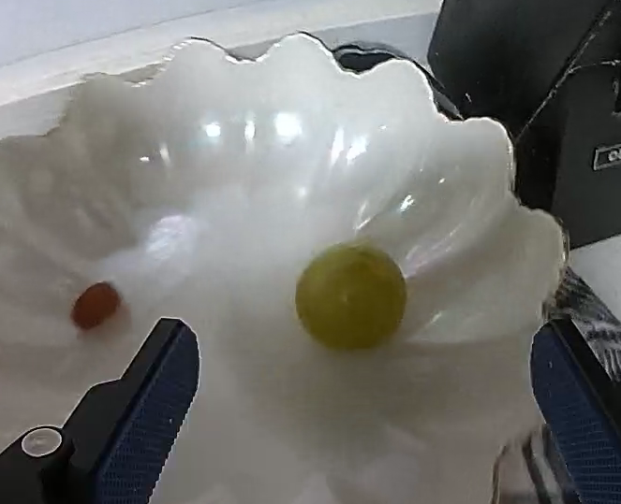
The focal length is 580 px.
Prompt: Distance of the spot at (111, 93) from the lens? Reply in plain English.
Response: Its depth is about 29.8cm.

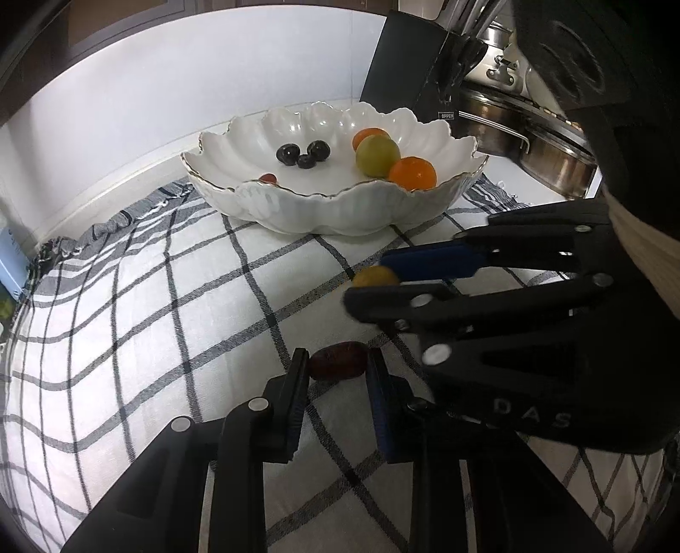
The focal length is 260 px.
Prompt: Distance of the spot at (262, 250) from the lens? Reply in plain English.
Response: Its depth is about 19.7cm.

